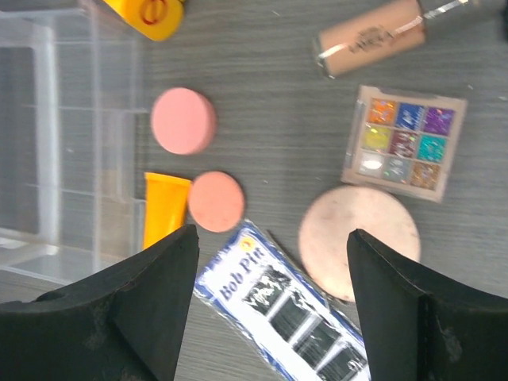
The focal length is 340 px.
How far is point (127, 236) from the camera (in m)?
0.337
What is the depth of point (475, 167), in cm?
23.5
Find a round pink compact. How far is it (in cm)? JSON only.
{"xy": [182, 111], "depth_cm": 28.3}
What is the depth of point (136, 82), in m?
0.313
